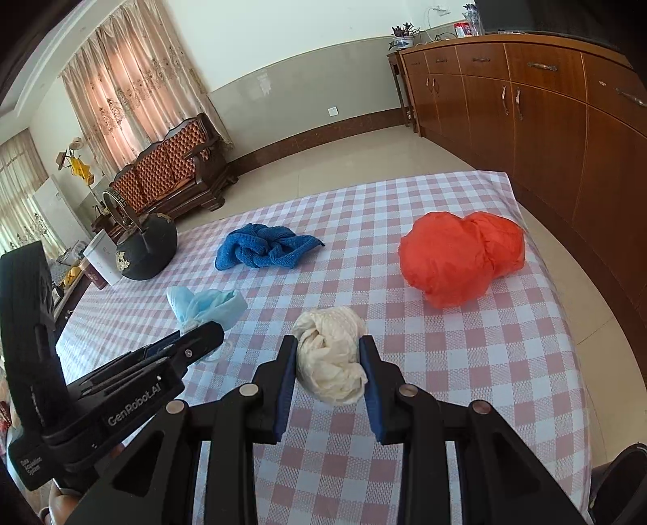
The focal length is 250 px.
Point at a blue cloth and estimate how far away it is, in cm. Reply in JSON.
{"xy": [254, 245], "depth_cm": 25.1}
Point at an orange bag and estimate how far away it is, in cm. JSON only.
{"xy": [450, 256], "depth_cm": 14.2}
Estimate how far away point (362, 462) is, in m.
0.115
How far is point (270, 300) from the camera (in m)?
0.237
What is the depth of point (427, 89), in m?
1.192
